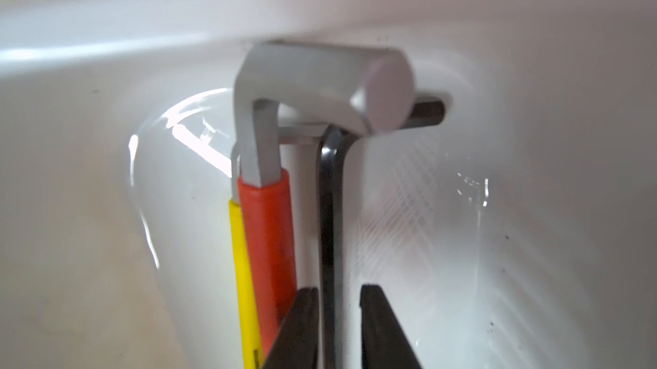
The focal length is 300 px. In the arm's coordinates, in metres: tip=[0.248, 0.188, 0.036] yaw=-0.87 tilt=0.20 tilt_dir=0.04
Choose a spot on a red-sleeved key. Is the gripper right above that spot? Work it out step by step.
Red-sleeved key: at (268, 228)
Spot straight below the gripper: (328, 274)
Gap right in the picture: about -0.018 m
Gap up in the picture: about 0.035 m
Picture right, in the arm's axes = (cos(yaw), sin(yaw)) = (cos(-0.87), sin(-0.87)) = (0.645, -0.764)
Picture up, in the arm's axes = (-sin(yaw), cos(yaw)) = (0.764, 0.645)
Move = gap right * picture right + gap up * picture up = -0.018 * (0.645, -0.764) + 0.035 * (0.764, 0.645) = (0.015, 0.036) m
Target = tip + move = (0.248, 0.188) + (0.015, 0.036) = (0.263, 0.224) m
Distance to move = sqrt(0.015^2 + 0.036^2) = 0.039 m
Lined up (within 0.02 m)? 0.039 >= 0.02, so no
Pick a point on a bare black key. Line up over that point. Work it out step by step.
Bare black key: at (331, 211)
Spot straight below the gripper: (328, 274)
Gap right in the picture: about 0.002 m
Gap up in the picture: about 0.024 m
Picture right, in the arm's axes = (cos(yaw), sin(yaw)) = (cos(-0.87), sin(-0.87)) = (0.645, -0.764)
Picture up, in the arm's axes = (-sin(yaw), cos(yaw)) = (0.764, 0.645)
Move = gap right * picture right + gap up * picture up = 0.002 * (0.645, -0.764) + 0.024 * (0.764, 0.645) = (0.020, 0.014) m
Target = tip + move = (0.248, 0.188) + (0.020, 0.014) = (0.268, 0.202) m
Distance to move = sqrt(0.020^2 + 0.014^2) = 0.024 m
Already lined up (within 0.02 m)? 0.024 >= 0.02, so no
